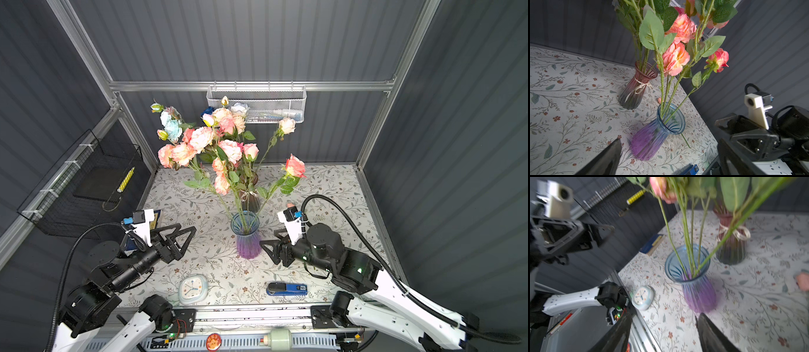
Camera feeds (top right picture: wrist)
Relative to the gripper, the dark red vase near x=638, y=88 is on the left.
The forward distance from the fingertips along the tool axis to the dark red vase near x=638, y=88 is 30.0 cm.
